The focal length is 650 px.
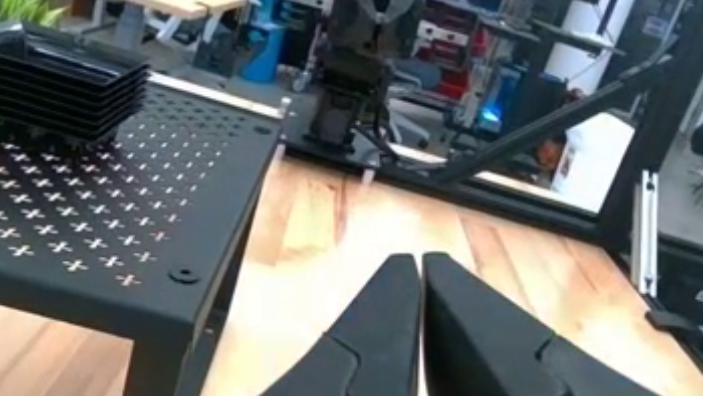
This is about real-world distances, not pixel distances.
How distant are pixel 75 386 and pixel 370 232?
0.335 metres

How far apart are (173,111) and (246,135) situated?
0.135 ft

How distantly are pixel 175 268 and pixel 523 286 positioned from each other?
469 millimetres

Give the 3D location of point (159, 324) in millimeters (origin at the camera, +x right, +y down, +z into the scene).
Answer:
(-54, 35, 185)

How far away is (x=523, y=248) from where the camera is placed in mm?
708

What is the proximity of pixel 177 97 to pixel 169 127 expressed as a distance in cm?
5.3

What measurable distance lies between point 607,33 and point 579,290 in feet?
10.569

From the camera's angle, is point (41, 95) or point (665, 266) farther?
point (665, 266)

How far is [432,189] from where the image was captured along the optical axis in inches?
30.66

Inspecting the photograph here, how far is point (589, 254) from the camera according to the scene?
76.5 centimetres

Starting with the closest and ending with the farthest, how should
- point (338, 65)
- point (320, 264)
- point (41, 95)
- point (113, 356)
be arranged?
1. point (41, 95)
2. point (113, 356)
3. point (320, 264)
4. point (338, 65)

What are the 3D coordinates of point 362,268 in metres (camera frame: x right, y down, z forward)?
(0.009, 0.059, 0.550)

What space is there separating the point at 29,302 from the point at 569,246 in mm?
677

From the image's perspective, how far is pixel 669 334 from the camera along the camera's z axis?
0.623 metres

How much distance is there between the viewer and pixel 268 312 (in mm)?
449

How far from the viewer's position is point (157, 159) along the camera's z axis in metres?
0.282

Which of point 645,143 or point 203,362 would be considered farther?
point 645,143

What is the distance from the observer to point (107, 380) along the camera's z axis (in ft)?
1.132

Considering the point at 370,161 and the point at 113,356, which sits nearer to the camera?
the point at 113,356

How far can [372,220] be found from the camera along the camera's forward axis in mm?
649

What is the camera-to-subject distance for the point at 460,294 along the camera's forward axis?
8.7 cm

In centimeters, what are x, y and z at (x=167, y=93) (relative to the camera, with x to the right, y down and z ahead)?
(-10.6, -6.0, 37.4)

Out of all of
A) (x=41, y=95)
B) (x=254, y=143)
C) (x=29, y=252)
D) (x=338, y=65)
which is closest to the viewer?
(x=29, y=252)
